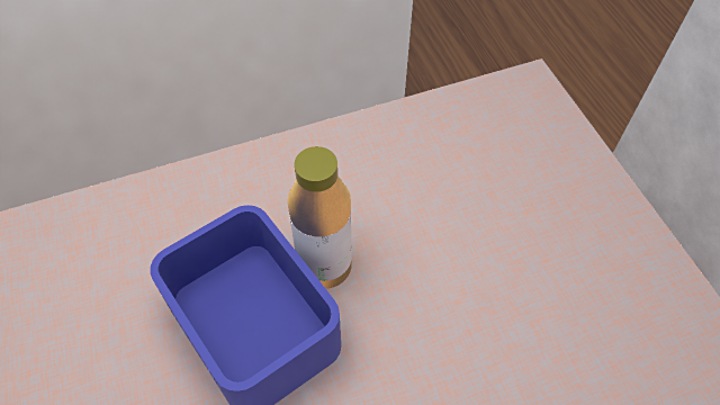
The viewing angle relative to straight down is 34 deg.
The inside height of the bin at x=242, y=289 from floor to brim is 5.7 cm.
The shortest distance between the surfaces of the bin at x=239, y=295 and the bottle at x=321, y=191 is 0.5 cm.
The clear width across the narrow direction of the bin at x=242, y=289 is 8.9 cm.
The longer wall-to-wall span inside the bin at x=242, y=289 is 12.2 cm.
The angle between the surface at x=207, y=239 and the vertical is 1 deg.
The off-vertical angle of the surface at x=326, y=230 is 1 deg.
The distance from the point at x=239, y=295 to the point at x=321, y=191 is 14.7 cm.
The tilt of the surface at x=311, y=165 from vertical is 90 deg.
